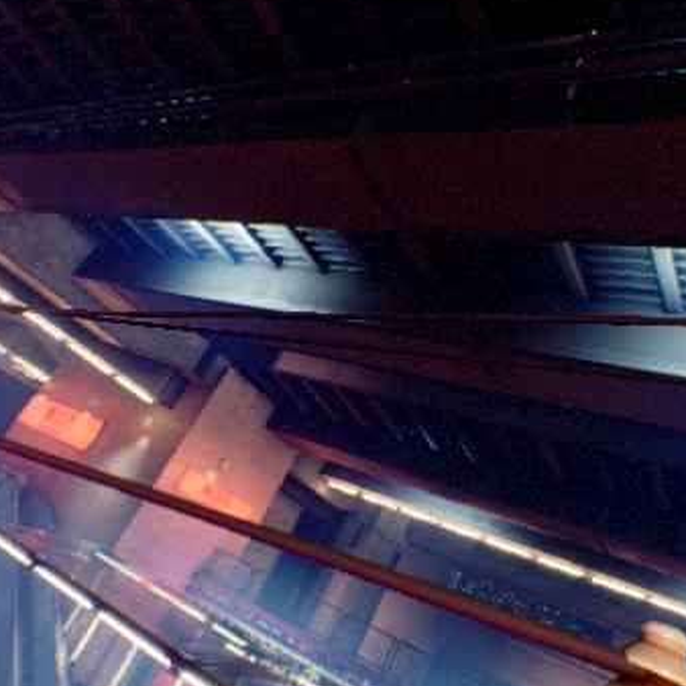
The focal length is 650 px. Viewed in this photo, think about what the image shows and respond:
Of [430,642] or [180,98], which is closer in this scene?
[180,98]

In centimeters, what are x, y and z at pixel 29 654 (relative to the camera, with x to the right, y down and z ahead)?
(-1085, 1094, 2466)

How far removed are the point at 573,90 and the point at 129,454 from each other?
1024 inches

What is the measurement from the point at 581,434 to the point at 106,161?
14663mm

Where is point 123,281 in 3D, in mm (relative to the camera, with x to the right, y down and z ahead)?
(-6976, -2026, 22041)

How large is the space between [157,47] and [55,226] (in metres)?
12.4

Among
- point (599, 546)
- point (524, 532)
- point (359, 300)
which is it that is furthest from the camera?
point (524, 532)

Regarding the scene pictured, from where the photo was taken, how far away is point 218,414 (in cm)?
2919

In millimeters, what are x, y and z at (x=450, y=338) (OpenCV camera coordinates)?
(2347, -104, 13605)

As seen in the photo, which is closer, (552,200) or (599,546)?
(552,200)

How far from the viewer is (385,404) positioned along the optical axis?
25.4 m

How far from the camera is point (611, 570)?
81.2 ft

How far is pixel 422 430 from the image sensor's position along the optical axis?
24.8 meters

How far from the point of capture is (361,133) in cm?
941

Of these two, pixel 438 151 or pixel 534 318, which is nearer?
pixel 534 318

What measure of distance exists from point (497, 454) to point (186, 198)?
14992 mm

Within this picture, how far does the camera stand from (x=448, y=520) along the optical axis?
98.4ft

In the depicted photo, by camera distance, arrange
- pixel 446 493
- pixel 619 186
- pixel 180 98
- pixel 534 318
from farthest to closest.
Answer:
pixel 446 493, pixel 180 98, pixel 619 186, pixel 534 318

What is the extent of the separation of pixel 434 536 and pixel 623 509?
92.3ft

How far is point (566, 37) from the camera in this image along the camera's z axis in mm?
8130

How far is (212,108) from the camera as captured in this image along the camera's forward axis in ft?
38.2

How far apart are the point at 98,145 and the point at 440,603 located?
1480 centimetres

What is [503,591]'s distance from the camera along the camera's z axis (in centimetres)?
4349
